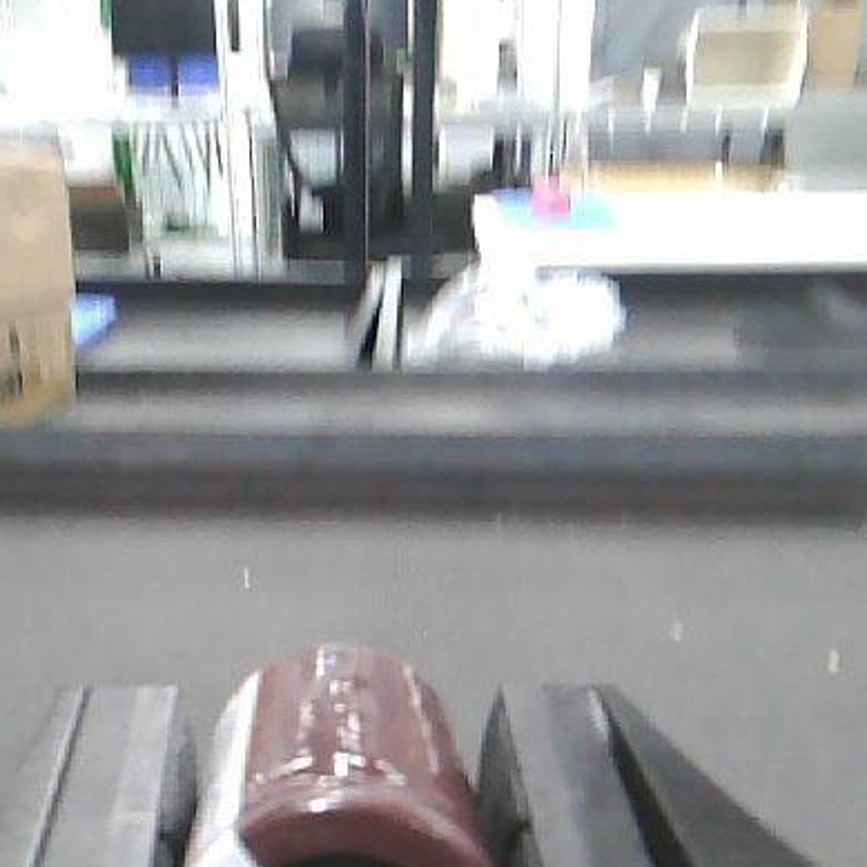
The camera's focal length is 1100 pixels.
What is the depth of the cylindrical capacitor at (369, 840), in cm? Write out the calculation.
Physical span: about 2.4 cm
Opposite edges: (190, 840), (486, 840)
Apparent span = 486 - 190 = 296 px
Distance from the camera = focal length * physical span / apparent span = 1100 * 2.4 / 296 = 8.9 cm
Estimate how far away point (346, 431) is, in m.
0.864
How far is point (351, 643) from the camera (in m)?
0.710
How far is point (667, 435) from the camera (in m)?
0.843
